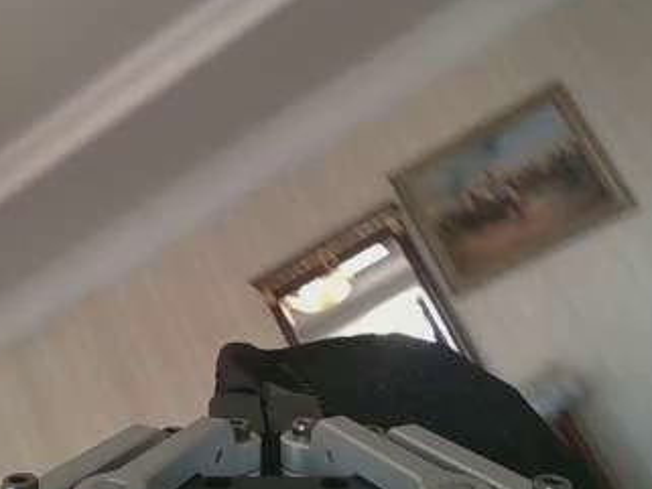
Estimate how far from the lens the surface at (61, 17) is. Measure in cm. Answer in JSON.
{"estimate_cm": 237.9}
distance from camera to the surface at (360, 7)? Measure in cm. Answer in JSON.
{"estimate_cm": 309.5}
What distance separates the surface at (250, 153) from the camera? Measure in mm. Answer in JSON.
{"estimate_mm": 3760}
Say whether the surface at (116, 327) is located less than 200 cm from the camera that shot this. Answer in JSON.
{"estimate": false}
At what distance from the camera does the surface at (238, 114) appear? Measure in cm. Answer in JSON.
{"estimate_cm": 343.1}
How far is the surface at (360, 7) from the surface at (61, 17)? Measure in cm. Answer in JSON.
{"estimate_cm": 120.7}
